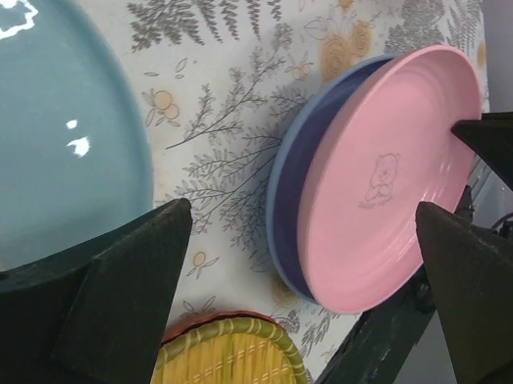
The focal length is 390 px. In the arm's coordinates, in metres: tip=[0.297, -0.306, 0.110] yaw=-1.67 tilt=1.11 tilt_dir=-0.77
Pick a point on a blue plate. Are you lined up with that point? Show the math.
Blue plate: at (59, 120)
Going straight down, the gripper lands at: (172, 184)
Gap right in the picture ≈ -0.060 m
Gap up in the picture ≈ 0.034 m
Picture right, in the arm's axes = (cos(yaw), sin(yaw)) = (cos(-1.67), sin(-1.67)) = (-0.099, -0.995)
Picture up, in the arm's axes = (-sin(yaw), cos(yaw)) = (0.995, -0.099)
Move = gap right × picture right + gap up × picture up = -0.060 × (-0.099, -0.995) + 0.034 × (0.995, -0.099) = (0.040, 0.056) m
Target = tip + move = (0.297, -0.306) + (0.040, 0.056) = (0.337, -0.250) m
Length of the move = √(0.040² + 0.056²) = 0.069 m
Lined up (within 0.02 m)? 0.069 ≥ 0.02, so no
